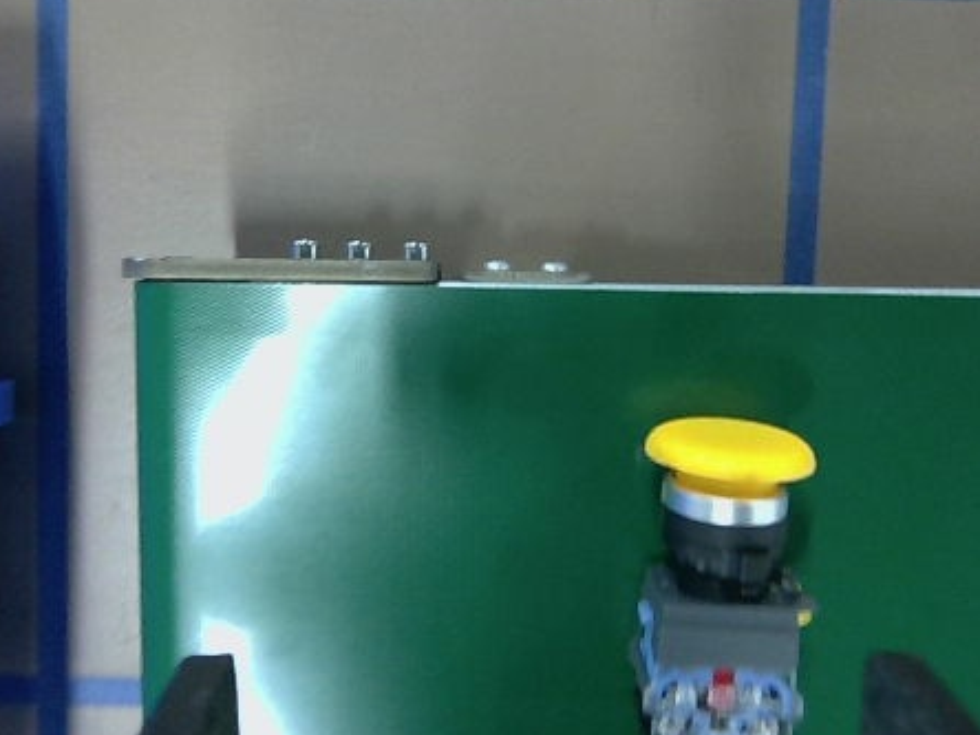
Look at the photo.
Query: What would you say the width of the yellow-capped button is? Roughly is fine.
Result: 19 mm
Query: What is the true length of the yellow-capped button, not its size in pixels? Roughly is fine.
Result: 41 mm
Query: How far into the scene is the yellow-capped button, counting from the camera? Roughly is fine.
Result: 254 mm
